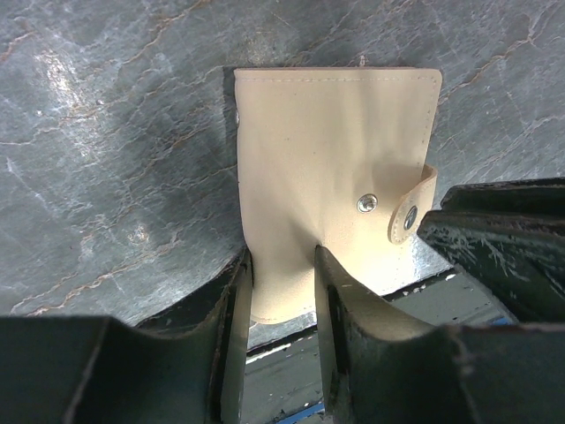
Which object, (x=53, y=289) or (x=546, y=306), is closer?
(x=546, y=306)

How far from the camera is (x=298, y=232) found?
0.14 metres

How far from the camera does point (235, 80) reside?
11.7cm

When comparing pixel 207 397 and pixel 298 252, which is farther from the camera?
pixel 298 252

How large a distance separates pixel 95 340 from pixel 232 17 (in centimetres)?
11.2

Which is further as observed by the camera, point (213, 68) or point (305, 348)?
point (305, 348)

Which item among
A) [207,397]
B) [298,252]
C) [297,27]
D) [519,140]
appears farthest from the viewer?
[519,140]

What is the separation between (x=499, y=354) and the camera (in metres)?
0.03

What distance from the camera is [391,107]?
12.9cm

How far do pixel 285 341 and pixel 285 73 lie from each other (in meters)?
0.14

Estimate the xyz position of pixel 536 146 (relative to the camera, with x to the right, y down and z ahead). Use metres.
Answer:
(0.133, -0.036, 0.183)

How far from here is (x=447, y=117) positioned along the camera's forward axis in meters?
0.16

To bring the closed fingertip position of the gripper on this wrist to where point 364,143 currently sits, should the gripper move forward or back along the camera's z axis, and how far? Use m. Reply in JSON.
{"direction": "back", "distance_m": 0.018}

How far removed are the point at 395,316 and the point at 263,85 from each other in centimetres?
8.0

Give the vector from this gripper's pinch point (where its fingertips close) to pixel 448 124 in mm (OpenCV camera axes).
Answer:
(76, -61, 10)

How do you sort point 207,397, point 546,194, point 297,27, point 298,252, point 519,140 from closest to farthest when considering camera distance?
point 207,397, point 546,194, point 297,27, point 298,252, point 519,140

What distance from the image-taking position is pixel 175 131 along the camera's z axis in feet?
0.40

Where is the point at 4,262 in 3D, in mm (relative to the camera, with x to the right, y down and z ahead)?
(-102, 18, 123)

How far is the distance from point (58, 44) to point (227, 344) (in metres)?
0.10

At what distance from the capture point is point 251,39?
11.9 centimetres

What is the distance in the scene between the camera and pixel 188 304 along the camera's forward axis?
0.09 meters

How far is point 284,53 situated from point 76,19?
2.58 inches

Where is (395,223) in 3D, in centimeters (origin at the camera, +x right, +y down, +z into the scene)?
(4.7, 0.5, 15.0)

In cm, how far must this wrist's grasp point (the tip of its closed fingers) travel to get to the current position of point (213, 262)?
3.1

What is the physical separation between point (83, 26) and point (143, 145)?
39 mm

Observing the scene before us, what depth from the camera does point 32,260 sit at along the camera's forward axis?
126 mm

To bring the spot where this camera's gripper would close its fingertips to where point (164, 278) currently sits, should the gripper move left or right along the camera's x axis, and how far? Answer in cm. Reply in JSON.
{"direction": "left", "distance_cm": 5.0}
